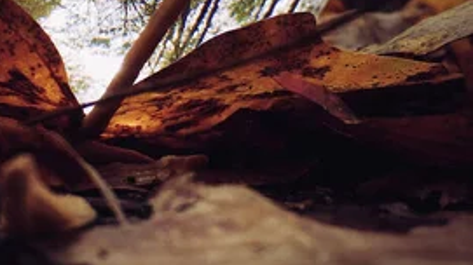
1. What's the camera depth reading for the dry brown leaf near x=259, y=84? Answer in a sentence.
Relative to the camera, the dry brown leaf near x=259, y=84 sits at a depth of 18.8 cm.
